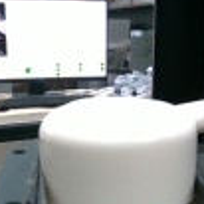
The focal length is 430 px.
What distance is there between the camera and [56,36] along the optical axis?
1.857 meters

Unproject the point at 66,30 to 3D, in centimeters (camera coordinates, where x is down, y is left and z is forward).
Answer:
(-30.1, 15.6, 186.5)

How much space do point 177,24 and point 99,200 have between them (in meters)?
1.250

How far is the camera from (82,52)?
6.225ft

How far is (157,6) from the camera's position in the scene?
4.172 ft

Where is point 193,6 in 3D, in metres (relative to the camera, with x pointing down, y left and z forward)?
(-0.270, -0.258, 1.282)

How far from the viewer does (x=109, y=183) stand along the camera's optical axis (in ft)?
0.257

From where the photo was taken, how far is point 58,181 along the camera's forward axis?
0.083m

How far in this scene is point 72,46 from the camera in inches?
74.09

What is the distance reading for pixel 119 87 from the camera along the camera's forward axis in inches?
77.43

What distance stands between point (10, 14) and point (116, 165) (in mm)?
1797

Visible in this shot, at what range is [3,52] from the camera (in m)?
1.806

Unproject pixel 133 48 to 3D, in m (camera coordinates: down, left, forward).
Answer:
(-0.681, -0.397, 5.688)

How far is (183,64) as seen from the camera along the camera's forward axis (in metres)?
1.309

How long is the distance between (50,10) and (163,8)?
695 mm
